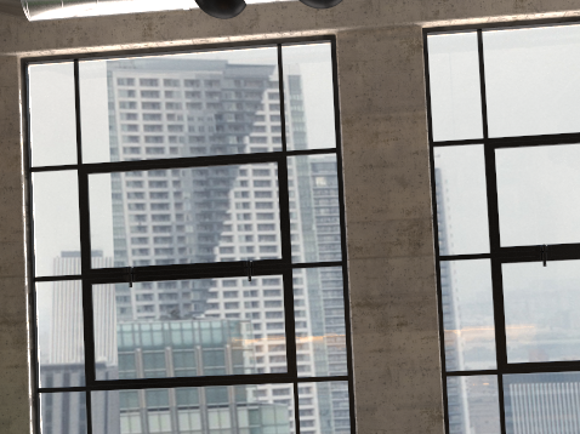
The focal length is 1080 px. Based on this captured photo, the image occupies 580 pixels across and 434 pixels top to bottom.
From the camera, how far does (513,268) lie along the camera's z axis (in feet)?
19.3

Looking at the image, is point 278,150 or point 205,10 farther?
point 278,150

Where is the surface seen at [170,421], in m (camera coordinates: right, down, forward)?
(-0.66, 1.12, 5.84)

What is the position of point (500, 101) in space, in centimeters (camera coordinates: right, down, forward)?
(113, -62, 600)

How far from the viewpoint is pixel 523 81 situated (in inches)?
237

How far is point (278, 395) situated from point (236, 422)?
28cm

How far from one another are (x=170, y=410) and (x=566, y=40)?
294 centimetres

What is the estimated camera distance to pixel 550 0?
19.4 ft

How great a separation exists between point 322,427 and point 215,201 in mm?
1372

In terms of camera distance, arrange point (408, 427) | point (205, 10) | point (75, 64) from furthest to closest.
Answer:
point (75, 64) > point (408, 427) > point (205, 10)

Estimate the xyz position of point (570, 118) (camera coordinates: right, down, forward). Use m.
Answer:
(1.50, -0.52, 5.98)

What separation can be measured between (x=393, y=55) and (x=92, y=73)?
168cm

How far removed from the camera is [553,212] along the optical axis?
5.91 m

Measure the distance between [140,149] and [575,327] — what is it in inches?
101

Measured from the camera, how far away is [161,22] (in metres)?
5.98

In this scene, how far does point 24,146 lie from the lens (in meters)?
6.03

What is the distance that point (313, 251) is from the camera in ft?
19.5

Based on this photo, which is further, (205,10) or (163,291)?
(163,291)

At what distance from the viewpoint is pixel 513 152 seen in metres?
5.96

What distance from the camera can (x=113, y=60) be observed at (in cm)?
610

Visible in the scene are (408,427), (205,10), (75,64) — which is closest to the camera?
(205,10)

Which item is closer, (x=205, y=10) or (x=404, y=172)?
(x=205, y=10)

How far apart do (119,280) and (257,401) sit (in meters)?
1.02
